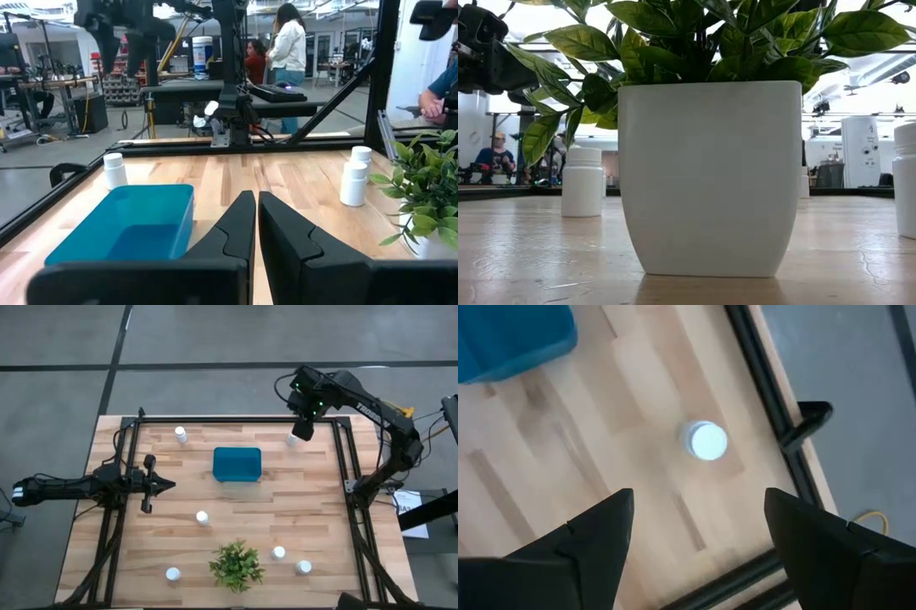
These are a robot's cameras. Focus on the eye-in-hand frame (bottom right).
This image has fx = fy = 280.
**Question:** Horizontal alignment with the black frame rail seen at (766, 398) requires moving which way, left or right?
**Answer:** Right

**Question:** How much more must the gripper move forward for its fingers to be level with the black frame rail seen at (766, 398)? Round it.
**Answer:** 24 centimeters

